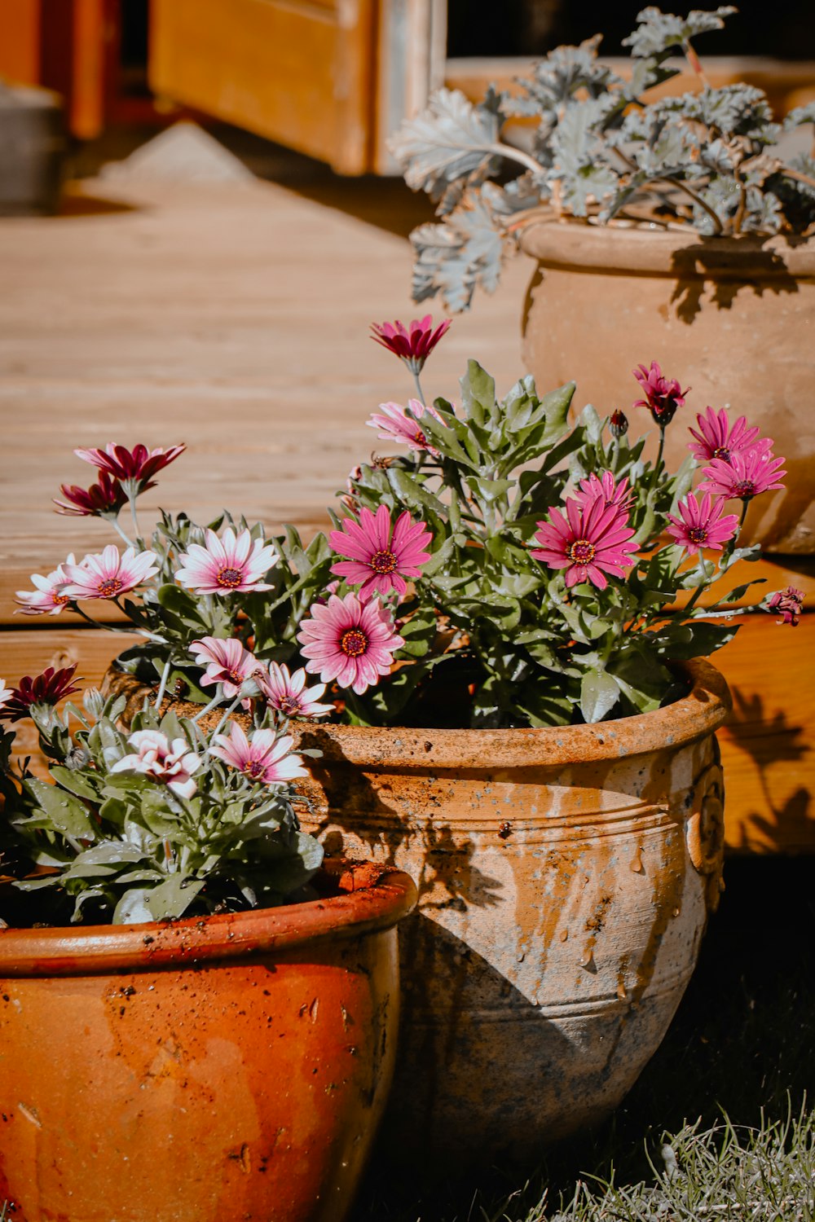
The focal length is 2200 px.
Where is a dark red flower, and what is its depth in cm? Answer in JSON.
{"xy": [131, 462], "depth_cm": 147.3}
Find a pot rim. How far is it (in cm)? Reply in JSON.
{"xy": [533, 740], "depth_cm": 145.1}
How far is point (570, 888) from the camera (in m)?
1.47
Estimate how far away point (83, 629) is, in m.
1.74
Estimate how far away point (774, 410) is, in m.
1.70
